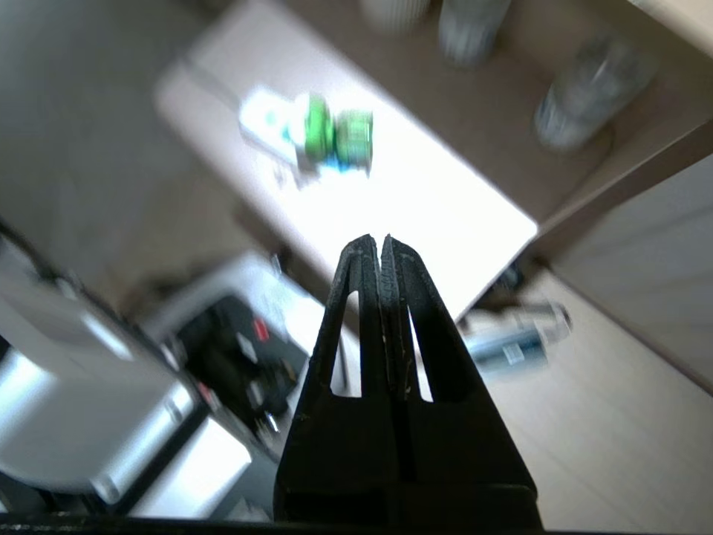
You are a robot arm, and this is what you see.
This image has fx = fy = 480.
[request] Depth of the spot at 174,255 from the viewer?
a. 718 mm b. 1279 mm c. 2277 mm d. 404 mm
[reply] b.
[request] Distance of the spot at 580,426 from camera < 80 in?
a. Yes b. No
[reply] a.
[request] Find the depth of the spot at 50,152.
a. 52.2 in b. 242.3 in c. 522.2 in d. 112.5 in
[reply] a.
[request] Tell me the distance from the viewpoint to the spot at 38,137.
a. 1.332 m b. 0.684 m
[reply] a.
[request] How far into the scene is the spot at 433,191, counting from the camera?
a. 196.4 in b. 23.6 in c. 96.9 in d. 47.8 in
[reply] b.
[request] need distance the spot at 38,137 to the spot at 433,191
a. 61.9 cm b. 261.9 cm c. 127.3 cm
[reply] c.
